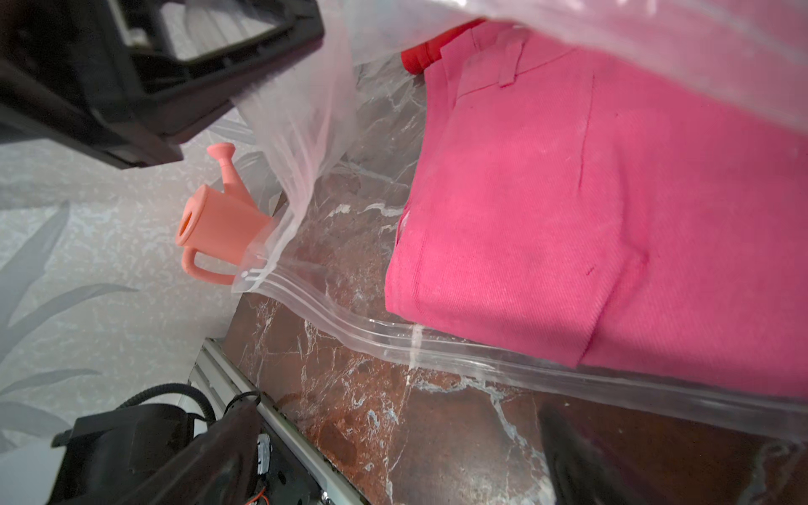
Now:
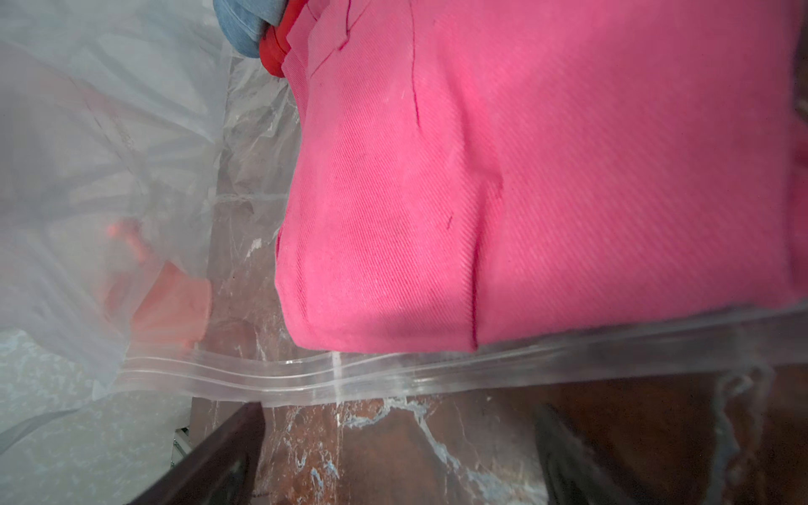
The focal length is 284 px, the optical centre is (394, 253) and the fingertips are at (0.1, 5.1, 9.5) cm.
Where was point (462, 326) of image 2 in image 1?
[578, 348]
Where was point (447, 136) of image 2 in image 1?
[607, 208]
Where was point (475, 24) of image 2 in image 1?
[659, 138]
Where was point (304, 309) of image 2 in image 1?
[417, 286]
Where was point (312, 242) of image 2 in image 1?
[441, 237]
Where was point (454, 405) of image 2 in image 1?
[532, 400]
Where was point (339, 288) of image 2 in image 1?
[463, 282]
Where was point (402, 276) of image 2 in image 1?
[529, 293]
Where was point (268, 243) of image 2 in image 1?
[357, 213]
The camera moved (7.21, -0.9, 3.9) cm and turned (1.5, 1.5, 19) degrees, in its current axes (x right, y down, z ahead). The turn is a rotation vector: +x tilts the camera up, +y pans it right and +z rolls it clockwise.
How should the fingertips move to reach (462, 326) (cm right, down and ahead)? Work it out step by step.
In image 1: (578, 348)
Lens distortion: small
With the camera's turn undone = (578, 348) rotated by (-1.5, -1.5, -19) degrees = (591, 291)
Disparity in x = 591 - 462 = 129 px
Pixels from centre = 591 - 394 = 197 px
Depth = (focal length * move right - pixels from centre * move ahead) / disparity = (284 * 7.21 - 197 * 3.9) / 129 = (2047.64 - 768.3) / 129 = 1279.34 / 129 = 9.9 cm
Right of the camera ~ 2.4 cm
Down from the camera ~ 2.4 cm
Offset = (right, down, depth) - fingertips = (2.4, 2.4, 9.9) - (0.1, 5.1, 9.5) = (2.3, -2.7, 0.4) cm
If I closed now, would that point be between the fingertips? no
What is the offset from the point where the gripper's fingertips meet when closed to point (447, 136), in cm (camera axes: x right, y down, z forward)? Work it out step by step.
In image 1: (607, 208)
Lens distortion: small
With the camera's turn undone = (607, 208) rotated by (-1.5, -1.5, -19) degrees = (570, 152)
Disparity in x = 570 - 447 = 123 px
Pixels from centre = 570 - 394 = 176 px
Depth = (focal length * move right - pixels from centre * move ahead) / disparity = (284 * 7.21 - 176 * 3.9) / 123 = (2047.64 - 686.4) / 123 = 1361.24 / 123 = 11.1 cm
Right of the camera ~ 2.1 cm
Down from the camera ~ -4.3 cm
Offset = (right, down, depth) - fingertips = (2.1, -4.3, 11.1) - (0.1, 5.1, 9.5) = (2.0, -9.4, 1.6) cm
If I closed now, would that point be between the fingertips? no
